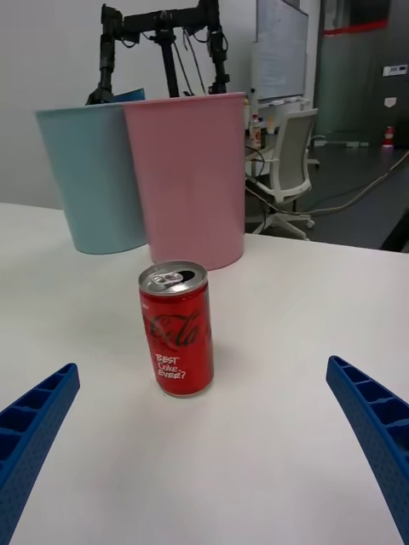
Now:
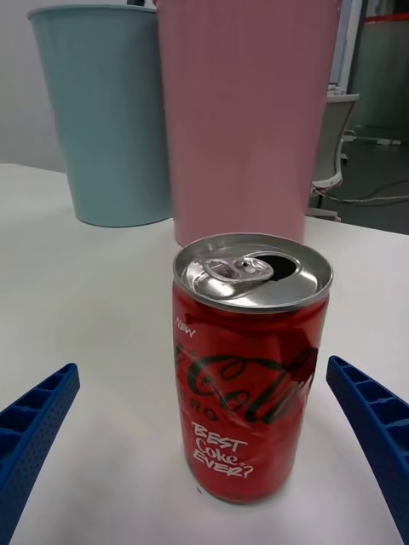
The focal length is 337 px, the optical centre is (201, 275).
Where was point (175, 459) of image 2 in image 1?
[152, 383]
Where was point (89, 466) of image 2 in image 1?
[105, 391]
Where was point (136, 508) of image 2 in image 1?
[132, 405]
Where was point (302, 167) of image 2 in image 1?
[232, 204]
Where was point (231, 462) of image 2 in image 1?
[174, 370]
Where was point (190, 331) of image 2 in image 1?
[147, 307]
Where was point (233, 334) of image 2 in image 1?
[163, 305]
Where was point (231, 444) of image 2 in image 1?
[173, 360]
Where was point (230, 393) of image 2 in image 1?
[167, 333]
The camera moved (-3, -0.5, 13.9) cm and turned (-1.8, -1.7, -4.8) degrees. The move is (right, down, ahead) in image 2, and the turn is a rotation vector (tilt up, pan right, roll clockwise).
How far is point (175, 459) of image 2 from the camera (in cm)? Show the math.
Match in image 1: (152, 383)
Lens distortion: small
Without the rotation = (152, 383) rotated by (1.8, 1.7, 4.8) degrees = (154, 367)
Disparity in y = 367 - 459 = -92 px
Pixels from centre = 367 - 275 = 92 px
Depth = (focal length × move down - pixels from centre × move ahead) / disparity = (337 × (-0.5) - 92 × 13.9) / (-92) = (-168.5 - 1278.8) / (-92) = -1447.3 / (-92) = 15.7 cm
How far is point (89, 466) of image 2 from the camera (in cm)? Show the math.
Match in image 1: (105, 391)
Lens distortion: small
Without the rotation = (105, 391) rotated by (1.8, 1.7, 4.8) degrees = (108, 371)
Disparity in y = 371 - 466 = -95 px
Pixels from centre = 371 - 275 = 96 px
Depth = (focal length × move down - pixels from centre × move ahead) / disparity = (337 × (-0.5) - 96 × 13.9) / (-95) = (-168.5 - 1334.4) / (-95) = -1502.9 / (-95) = 15.8 cm
